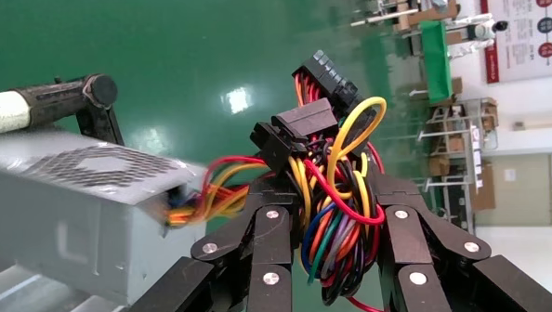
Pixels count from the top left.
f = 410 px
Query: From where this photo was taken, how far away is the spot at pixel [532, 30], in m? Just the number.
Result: 5.177
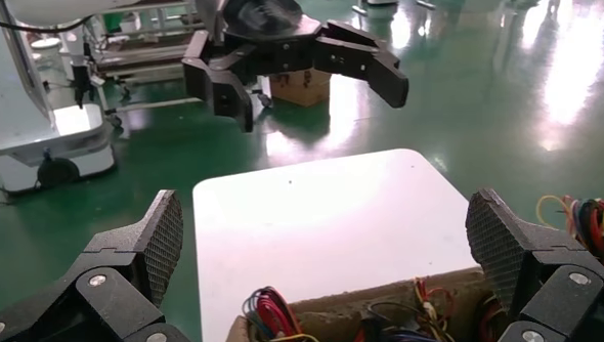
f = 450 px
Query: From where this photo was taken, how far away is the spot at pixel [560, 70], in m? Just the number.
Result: 3.278
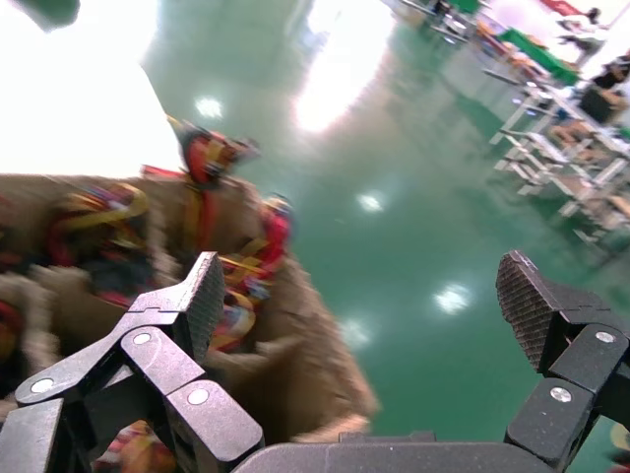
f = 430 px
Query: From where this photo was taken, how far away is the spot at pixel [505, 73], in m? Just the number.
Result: 5.654
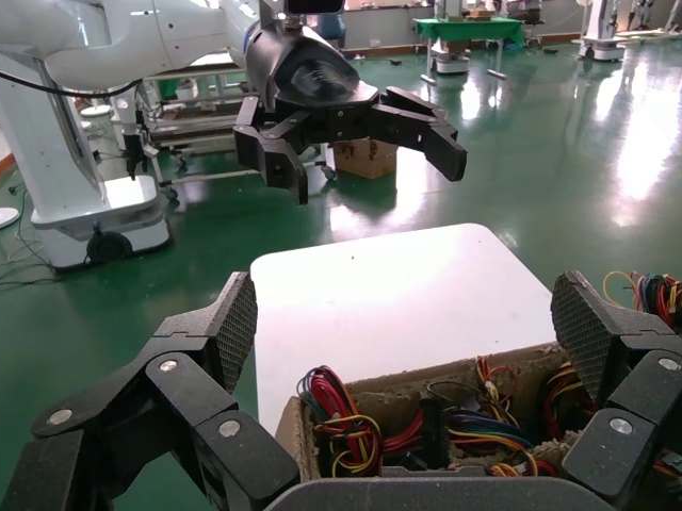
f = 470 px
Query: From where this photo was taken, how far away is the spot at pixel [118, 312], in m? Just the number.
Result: 1.824
